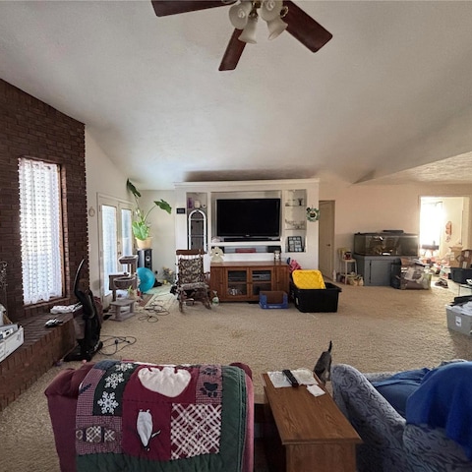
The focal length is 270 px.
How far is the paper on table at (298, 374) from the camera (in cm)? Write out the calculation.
Opposite edges: (269, 379), (314, 376)
Physical span ≈ 25.5 cm
Span in the image = √((314 - 269)² + (379 - 376)²) = 45 px
Distance = focal length × physical span / span in the image = 270 × 25.5 / 45 = 153.0 cm
